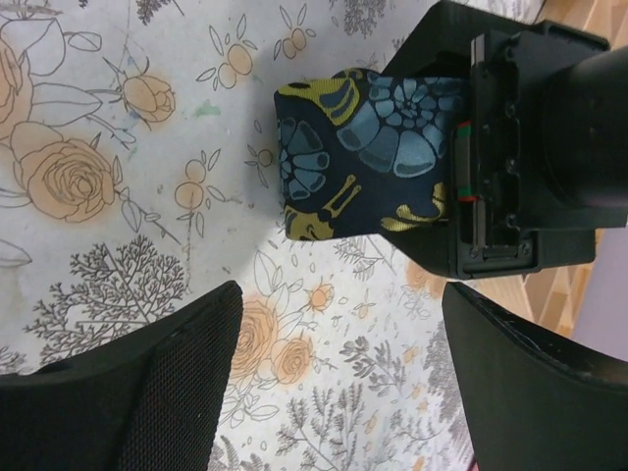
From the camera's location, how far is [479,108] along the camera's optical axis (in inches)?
5.91

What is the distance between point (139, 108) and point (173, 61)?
0.022 metres

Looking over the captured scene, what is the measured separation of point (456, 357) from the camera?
0.133 meters

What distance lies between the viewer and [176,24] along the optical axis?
16.0 centimetres

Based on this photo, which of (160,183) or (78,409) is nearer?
(78,409)

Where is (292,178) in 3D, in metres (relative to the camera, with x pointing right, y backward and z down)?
(-0.008, -0.173, -0.023)

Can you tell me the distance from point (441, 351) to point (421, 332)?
0.055 m

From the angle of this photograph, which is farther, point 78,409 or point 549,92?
point 549,92

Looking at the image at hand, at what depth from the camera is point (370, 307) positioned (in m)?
0.289

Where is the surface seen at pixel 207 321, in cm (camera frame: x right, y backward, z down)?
(-2.8, -11.5, 2.3)

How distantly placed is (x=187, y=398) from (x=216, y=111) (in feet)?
0.387

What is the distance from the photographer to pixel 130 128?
0.155 meters

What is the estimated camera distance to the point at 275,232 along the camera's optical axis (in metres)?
0.213

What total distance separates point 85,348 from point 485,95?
17.1 centimetres

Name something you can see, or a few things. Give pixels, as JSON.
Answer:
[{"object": "blue-patterned tie", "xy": [362, 152]}]

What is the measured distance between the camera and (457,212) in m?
0.161

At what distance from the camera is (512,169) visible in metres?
0.150

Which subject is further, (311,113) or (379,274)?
(379,274)
